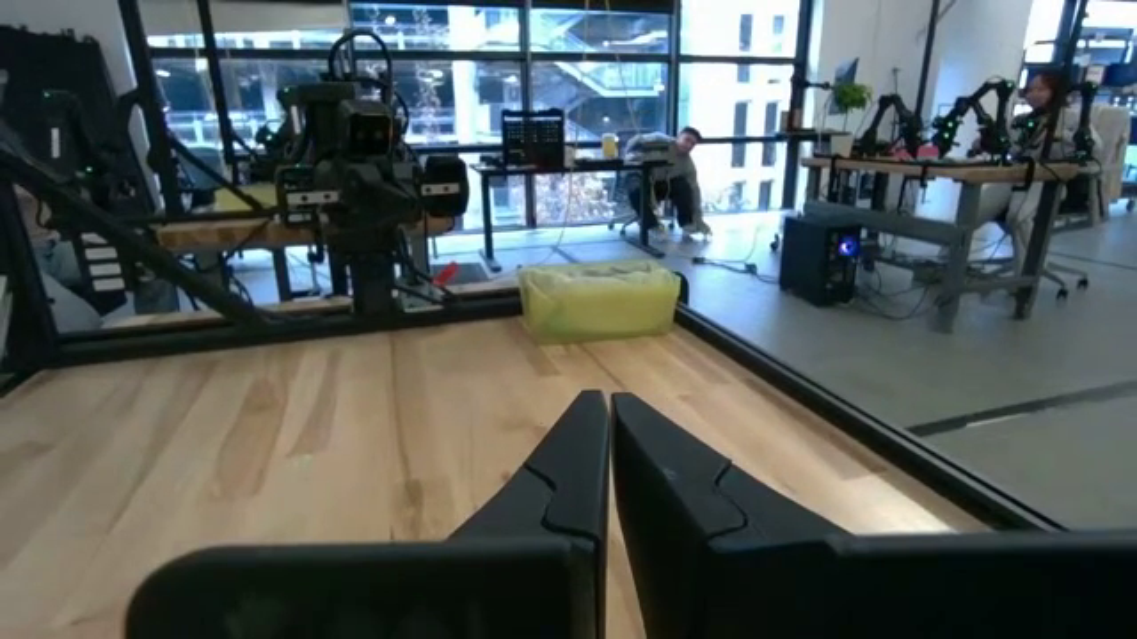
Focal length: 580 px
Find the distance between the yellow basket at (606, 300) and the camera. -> approx. 0.673 meters
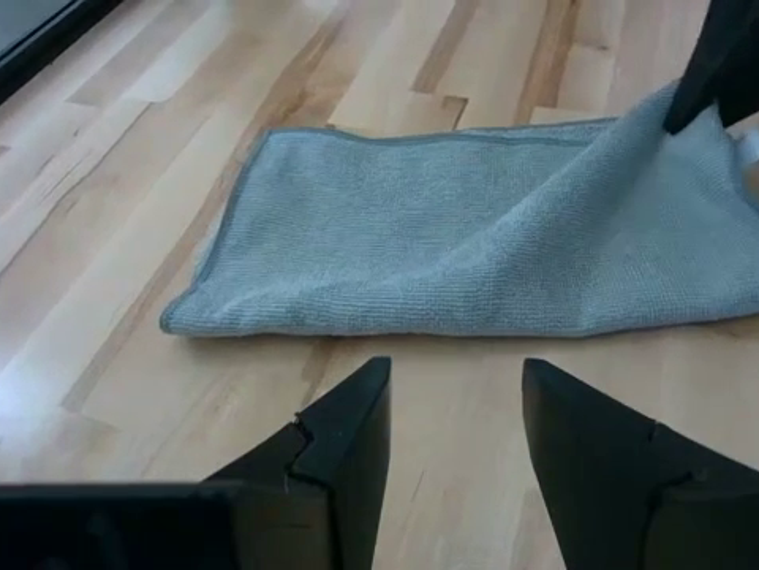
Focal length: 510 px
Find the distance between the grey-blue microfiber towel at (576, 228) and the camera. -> approx. 0.268 meters
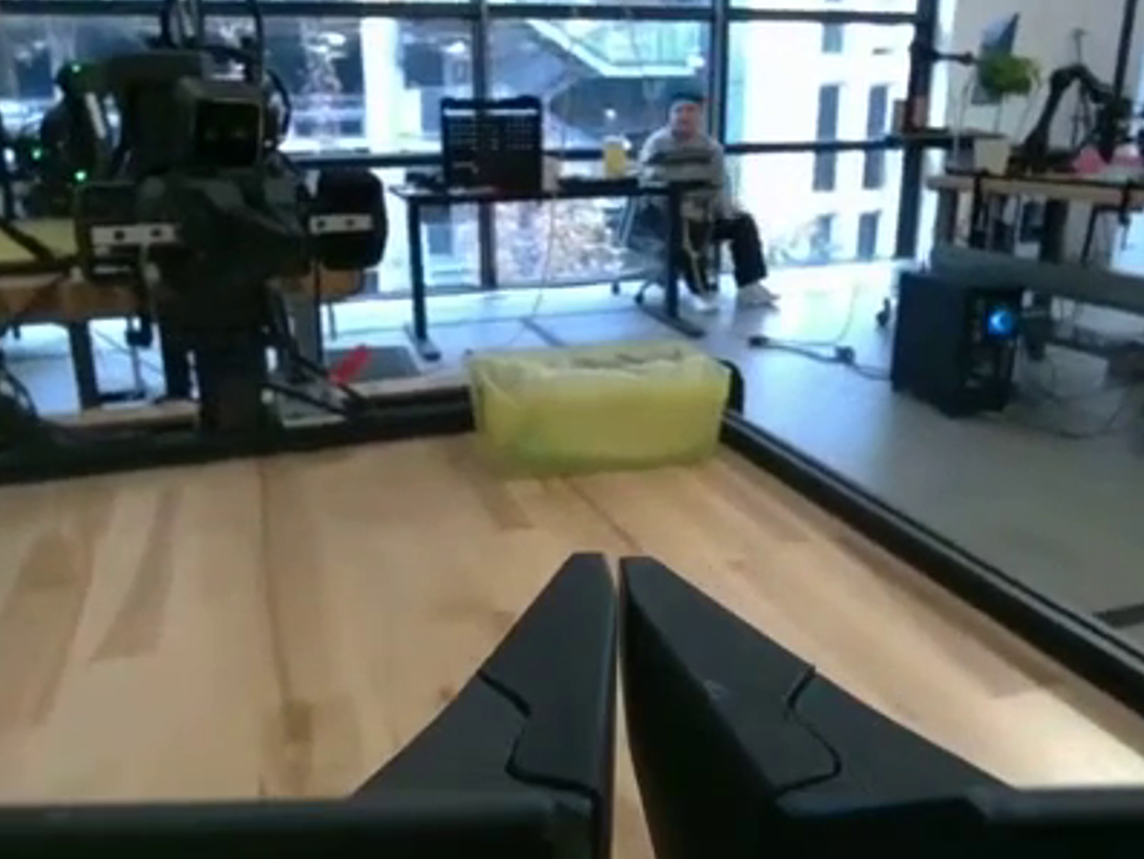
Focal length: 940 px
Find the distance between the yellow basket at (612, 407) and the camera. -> approx. 0.673 meters
